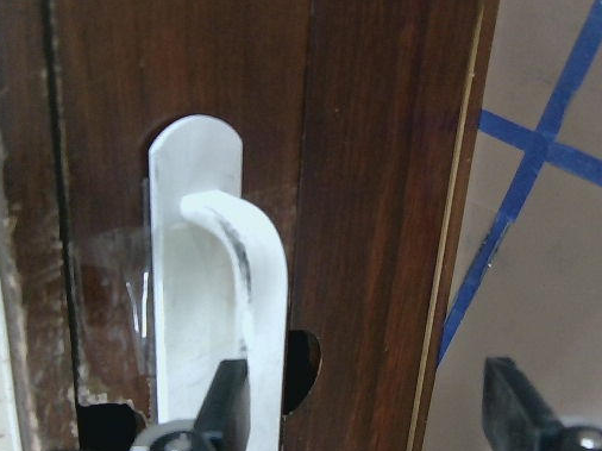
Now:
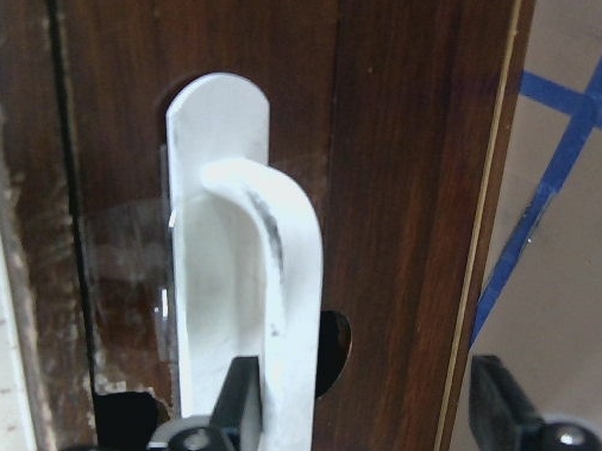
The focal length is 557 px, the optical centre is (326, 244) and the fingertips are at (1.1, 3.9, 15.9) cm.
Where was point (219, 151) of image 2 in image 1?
[196, 184]
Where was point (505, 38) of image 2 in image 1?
[463, 80]
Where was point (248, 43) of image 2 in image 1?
[223, 89]
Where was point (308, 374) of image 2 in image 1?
[274, 386]
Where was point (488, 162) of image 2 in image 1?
[450, 192]
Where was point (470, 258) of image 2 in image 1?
[435, 281]
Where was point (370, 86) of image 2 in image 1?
[337, 124]
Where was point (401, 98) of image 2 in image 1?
[366, 134]
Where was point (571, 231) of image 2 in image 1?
[527, 257]
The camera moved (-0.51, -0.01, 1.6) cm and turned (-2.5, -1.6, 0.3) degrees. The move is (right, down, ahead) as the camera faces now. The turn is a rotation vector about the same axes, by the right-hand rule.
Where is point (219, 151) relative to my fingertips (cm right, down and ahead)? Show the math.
Same point in image 1: (196, 184)
Lens distortion: small
With the camera's turn undone = (196, 184) rotated by (2.5, 1.6, -0.3) degrees = (211, 160)
Shift in y = 160 - 151 = 9 px, too small to triangulate
Depth by eye ≈ 14.0 cm
Right of the camera = (x - centre x) * depth / focal length = (219 - 326) * 14.0 / 557 = -2.7 cm
Down from the camera = (y - centre y) * depth / focal length = (151 - 244) * 14.0 / 557 = -2.3 cm
Offset = (right, down, depth) - fingertips = (-2.7, -2.3, 14.0) - (1.1, 3.9, 15.9) = (-3.8, -6.2, -1.9) cm
Between the fingers? no
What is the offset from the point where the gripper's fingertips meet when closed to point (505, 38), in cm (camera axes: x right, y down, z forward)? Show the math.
Same point in image 1: (463, 80)
Lens distortion: small
With the camera's turn undone = (463, 80) rotated by (2.5, 1.6, -0.3) degrees = (481, 51)
Shift in x = 481 - 505 = -24 px
Pixels from centre = 481 - 326 = 155 px
Depth = (focal length * move right - pixels from centre * move ahead) / shift = (557 * (-0.51) - 155 * 1.6) / (-24) = (-284.07 - 248) / (-24) = -532.07 / (-24) = 22.2 cm
Right of the camera = (x - centre x) * depth / focal length = (505 - 326) * 22.2 / 557 = 7.1 cm
Down from the camera = (y - centre y) * depth / focal length = (38 - 244) * 22.2 / 557 = -8.2 cm
Offset = (right, down, depth) - fingertips = (7.1, -8.2, 22.2) - (1.1, 3.9, 15.9) = (6.0, -12.1, 6.3) cm
Between the fingers? no
